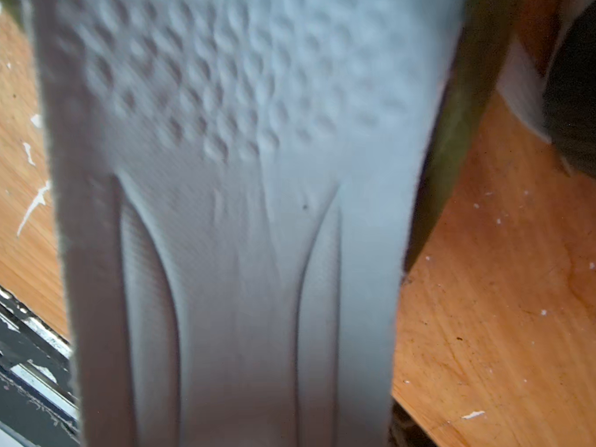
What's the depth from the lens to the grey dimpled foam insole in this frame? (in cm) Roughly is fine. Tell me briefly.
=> Somewhere near 5 centimetres.
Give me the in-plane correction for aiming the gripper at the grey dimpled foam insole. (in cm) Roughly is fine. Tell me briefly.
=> 0 centimetres right and 7 centimetres up, roughly.
